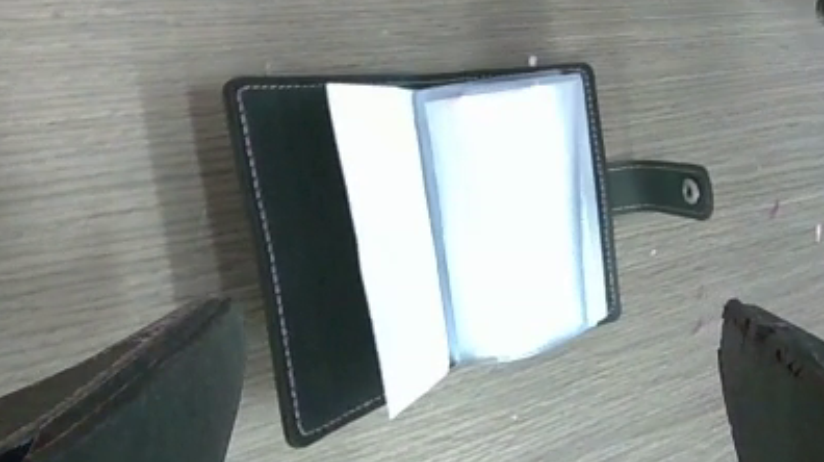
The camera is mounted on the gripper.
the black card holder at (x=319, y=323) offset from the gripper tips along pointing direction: 1.8 inches.
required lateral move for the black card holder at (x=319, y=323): Left.
